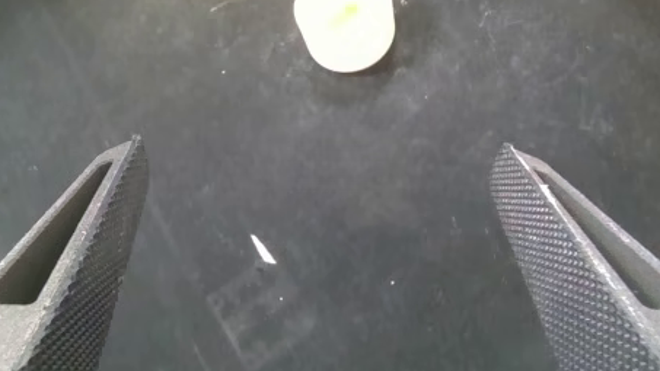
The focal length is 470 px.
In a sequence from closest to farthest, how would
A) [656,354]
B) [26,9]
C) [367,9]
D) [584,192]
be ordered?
[656,354] → [584,192] → [367,9] → [26,9]

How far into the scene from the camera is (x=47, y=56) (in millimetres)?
358

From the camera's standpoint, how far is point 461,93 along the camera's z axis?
0.906ft

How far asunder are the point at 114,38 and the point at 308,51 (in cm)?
15.9

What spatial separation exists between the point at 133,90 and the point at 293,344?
210 mm

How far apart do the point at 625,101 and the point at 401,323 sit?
0.532 feet

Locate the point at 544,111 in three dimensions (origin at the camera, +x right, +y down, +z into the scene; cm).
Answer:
(11.3, -4.0, 26.3)

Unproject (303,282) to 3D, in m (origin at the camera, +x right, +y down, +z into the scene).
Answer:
(-0.015, 0.054, 0.260)

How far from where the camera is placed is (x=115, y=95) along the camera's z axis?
1.084 feet

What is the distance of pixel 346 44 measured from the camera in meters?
0.278

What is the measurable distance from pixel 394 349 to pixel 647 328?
175 mm

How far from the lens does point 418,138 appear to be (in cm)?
27.3

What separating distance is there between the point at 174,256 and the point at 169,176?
5.3cm

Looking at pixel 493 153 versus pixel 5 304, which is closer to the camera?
pixel 5 304

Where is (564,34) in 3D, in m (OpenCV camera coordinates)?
(0.130, -0.084, 0.275)

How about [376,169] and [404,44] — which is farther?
[404,44]

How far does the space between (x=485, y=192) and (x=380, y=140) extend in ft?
0.208

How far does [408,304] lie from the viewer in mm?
246

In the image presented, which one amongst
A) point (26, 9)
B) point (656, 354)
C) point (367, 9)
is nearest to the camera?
point (656, 354)

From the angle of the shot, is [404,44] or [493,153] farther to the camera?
[404,44]

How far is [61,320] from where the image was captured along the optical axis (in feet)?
0.268

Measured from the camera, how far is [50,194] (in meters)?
0.317

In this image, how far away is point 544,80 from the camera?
269 millimetres
